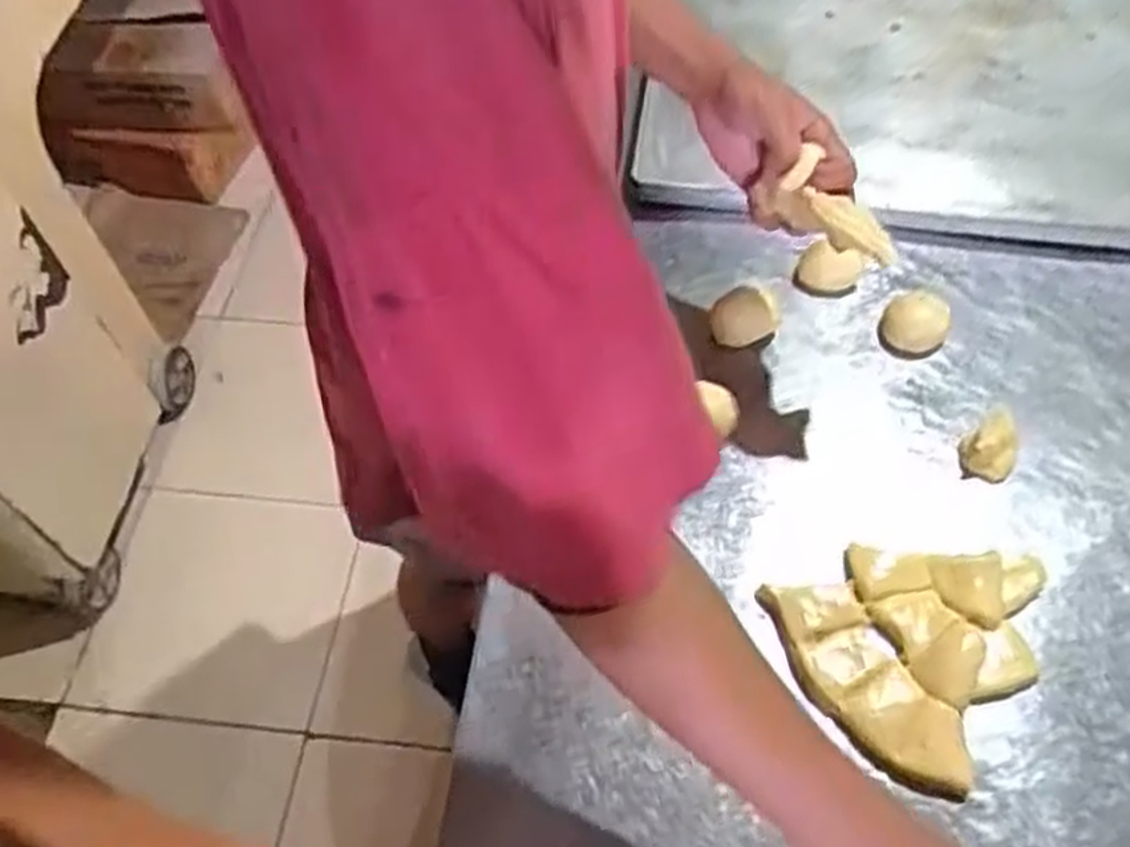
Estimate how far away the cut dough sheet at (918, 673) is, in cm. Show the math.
Endpoints: (755, 592), (1040, 592)
True size ≈ 18.6 cm
Size in the image = 1040 - 755 = 285 px
Focal length ≈ 950 px
Distance from the camera = focal length × true size / size in the image = 950 × 18.6 / 285 = 62.0 cm
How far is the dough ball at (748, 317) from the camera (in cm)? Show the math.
Endpoints: (709, 317), (779, 317)
True size ≈ 5.7 cm
Size in the image = 779 - 709 = 70 px
Distance from the camera = focal length × true size / size in the image = 950 × 5.7 / 70 = 77.4 cm
